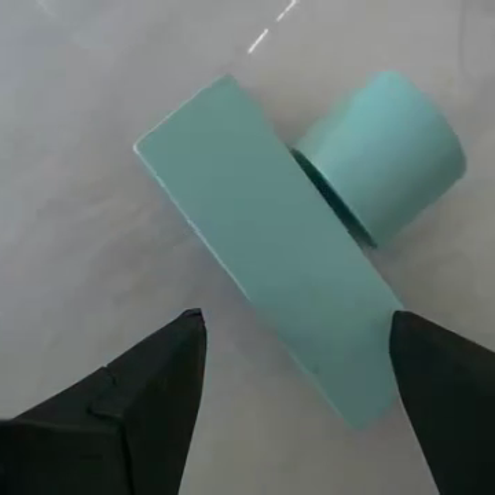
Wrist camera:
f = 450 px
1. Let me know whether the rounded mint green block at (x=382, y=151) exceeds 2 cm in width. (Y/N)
Y.
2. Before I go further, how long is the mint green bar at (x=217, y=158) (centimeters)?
8.5 cm.
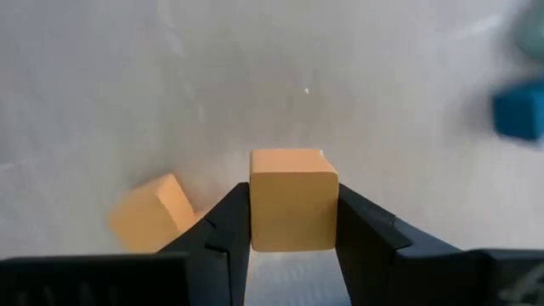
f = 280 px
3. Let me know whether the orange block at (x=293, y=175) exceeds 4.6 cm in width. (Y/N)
N.
